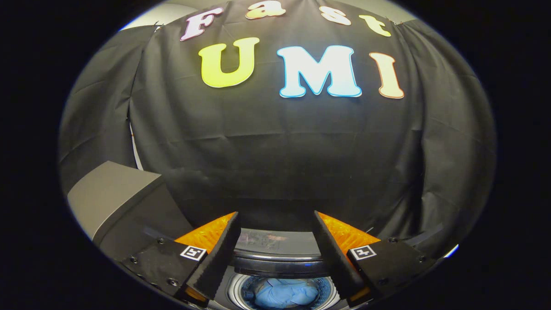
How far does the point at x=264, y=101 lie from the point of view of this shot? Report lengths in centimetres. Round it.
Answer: ~63 centimetres
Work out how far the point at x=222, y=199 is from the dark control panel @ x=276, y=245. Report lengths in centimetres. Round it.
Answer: ~62 centimetres
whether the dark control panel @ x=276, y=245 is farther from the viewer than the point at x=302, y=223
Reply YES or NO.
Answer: NO
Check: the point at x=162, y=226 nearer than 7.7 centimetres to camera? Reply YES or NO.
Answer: NO
